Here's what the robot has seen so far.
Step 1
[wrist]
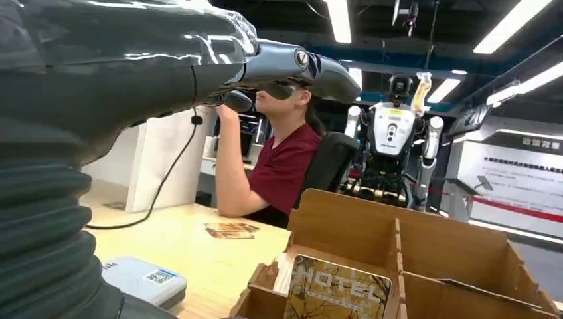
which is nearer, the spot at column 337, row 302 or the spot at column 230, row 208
The spot at column 337, row 302
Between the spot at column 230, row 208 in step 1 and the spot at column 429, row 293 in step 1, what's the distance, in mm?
499 millimetres
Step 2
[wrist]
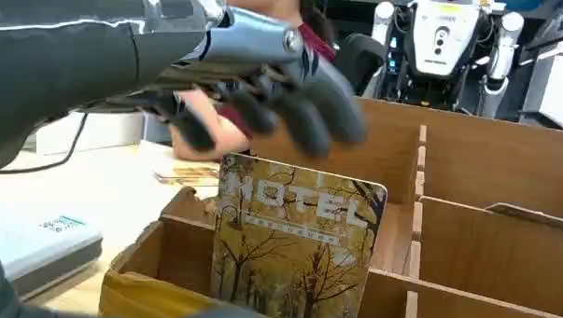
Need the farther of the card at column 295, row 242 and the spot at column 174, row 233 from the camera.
The spot at column 174, row 233
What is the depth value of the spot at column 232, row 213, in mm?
123 millimetres
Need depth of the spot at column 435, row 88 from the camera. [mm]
2078 millimetres
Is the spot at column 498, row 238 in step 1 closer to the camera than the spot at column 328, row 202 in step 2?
No
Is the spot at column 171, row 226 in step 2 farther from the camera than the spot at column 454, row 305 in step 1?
No
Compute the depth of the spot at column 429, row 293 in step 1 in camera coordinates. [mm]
185 millimetres
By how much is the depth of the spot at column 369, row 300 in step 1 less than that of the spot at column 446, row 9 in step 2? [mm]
1824 millimetres
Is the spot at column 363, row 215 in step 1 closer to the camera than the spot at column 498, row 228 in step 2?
No
